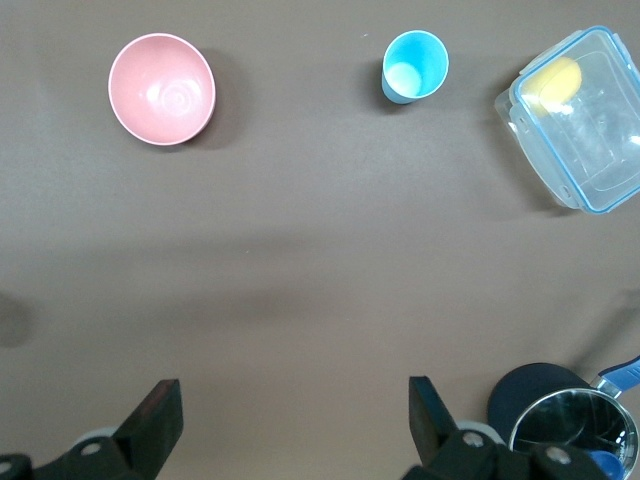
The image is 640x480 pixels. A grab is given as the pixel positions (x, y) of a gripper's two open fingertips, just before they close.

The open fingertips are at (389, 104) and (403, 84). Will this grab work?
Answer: Yes

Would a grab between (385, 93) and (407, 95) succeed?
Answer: No

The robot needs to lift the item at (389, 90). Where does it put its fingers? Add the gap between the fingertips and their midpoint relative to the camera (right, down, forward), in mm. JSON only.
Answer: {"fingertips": [[390, 103], [402, 85]], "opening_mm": 27, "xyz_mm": [94, -188, 493]}

